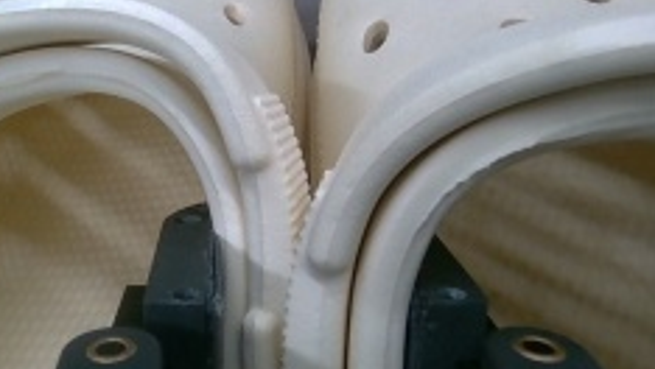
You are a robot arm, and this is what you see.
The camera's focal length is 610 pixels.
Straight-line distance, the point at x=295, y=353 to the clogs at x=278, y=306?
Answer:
around 0.010 m
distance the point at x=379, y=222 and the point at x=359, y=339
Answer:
around 0.015 m
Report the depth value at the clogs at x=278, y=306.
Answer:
around 0.086 m
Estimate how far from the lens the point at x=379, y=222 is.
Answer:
around 0.077 m
